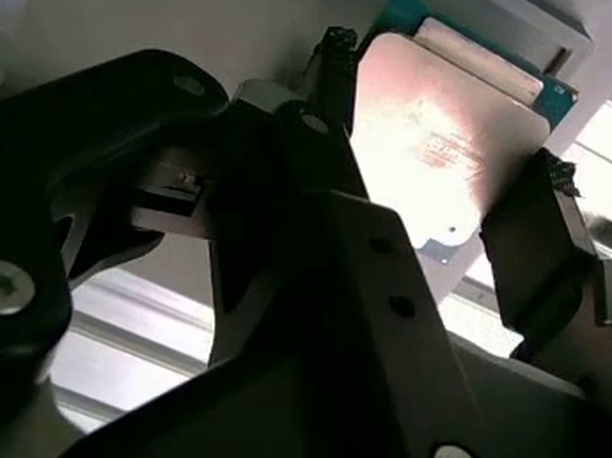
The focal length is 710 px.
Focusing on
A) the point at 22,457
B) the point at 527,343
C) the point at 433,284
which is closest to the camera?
the point at 22,457

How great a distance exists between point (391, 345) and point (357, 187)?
0.033 meters

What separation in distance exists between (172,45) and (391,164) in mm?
71

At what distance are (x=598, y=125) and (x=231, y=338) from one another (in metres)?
0.134

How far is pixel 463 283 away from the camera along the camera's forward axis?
22.6 cm

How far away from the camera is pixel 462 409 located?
70 millimetres

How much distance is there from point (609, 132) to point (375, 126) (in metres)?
0.085

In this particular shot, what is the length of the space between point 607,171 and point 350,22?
0.087 m

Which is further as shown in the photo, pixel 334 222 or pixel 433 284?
pixel 433 284

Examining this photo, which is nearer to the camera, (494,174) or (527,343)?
(527,343)

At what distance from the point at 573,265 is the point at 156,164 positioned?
0.073 metres

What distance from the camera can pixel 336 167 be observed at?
0.103 m

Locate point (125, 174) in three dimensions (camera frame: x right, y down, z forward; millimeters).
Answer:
(-25, -8, 102)

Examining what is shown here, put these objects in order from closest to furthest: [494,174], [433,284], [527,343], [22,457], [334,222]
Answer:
[22,457] < [334,222] < [527,343] < [494,174] < [433,284]

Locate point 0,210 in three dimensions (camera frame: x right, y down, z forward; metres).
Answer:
(-0.031, -0.002, 0.077)

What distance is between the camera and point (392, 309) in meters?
0.078

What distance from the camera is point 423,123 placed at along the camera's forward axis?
141mm

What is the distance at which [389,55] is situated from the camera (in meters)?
0.133

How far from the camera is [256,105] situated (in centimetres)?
11.7

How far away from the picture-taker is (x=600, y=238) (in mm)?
212

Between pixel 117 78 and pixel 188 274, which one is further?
pixel 188 274

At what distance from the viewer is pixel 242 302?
10.1 cm

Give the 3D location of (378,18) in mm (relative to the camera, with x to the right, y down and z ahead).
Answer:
(14, -40, 132)
